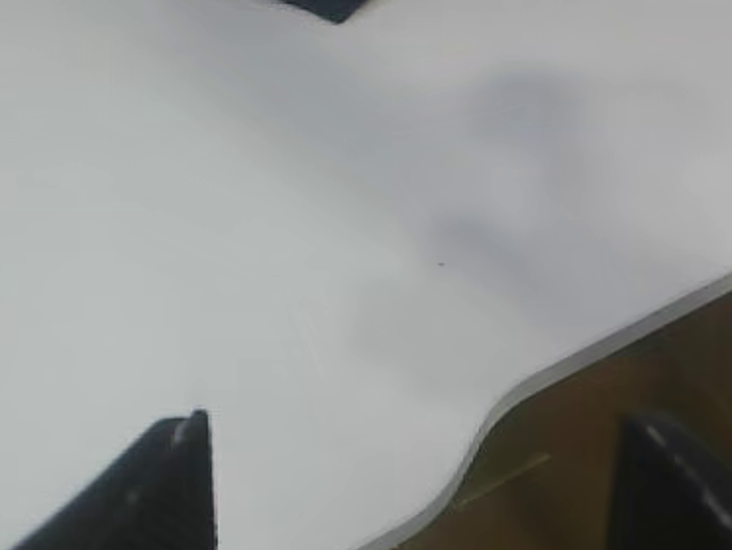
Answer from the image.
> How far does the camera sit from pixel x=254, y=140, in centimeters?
41.1 centimeters
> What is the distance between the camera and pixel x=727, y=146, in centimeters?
39.9 centimeters
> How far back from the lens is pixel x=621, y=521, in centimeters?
11.4 centimeters
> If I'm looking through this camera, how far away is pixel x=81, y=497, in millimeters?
98 millimeters
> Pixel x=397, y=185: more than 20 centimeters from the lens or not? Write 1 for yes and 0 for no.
1
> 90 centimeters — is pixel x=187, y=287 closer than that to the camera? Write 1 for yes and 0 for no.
1
